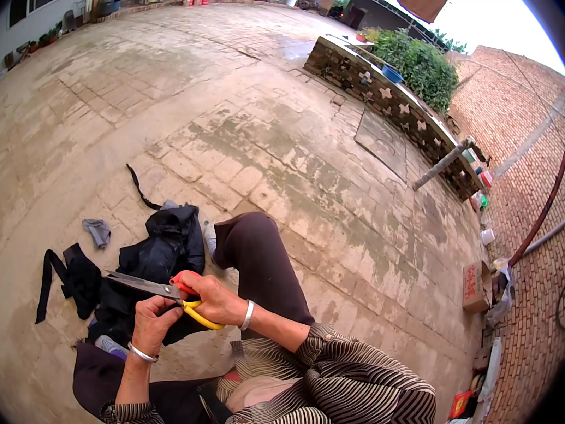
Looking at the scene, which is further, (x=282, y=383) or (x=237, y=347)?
(x=237, y=347)

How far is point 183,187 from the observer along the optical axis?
3.134ft

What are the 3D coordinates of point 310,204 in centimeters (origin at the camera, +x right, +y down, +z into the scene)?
(15.3, -4.0, 120.8)

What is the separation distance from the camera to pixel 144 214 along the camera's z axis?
814mm

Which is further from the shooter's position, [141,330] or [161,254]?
[161,254]

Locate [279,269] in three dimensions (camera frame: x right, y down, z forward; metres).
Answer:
(-0.006, 0.123, 0.456)

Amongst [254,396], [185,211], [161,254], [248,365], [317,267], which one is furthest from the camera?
[317,267]

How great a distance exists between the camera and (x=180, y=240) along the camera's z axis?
0.740m

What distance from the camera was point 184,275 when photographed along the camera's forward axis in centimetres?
30.8

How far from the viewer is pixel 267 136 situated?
134.9 centimetres

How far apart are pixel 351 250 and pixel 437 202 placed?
1.535 meters

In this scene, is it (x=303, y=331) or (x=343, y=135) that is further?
(x=343, y=135)

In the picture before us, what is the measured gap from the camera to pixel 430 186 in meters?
1.949

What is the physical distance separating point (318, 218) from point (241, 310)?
36.20 inches

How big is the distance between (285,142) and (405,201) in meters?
1.098

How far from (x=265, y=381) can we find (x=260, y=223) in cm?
33.0

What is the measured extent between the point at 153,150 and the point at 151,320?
3.307 ft

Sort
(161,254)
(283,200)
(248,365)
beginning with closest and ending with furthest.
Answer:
(248,365)
(161,254)
(283,200)

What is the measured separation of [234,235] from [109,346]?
2.135 ft

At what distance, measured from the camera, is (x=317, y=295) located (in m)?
0.960

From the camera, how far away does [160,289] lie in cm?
24.5

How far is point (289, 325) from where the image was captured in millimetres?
334

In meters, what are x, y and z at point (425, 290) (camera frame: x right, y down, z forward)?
(1.062, 0.567, 1.271)
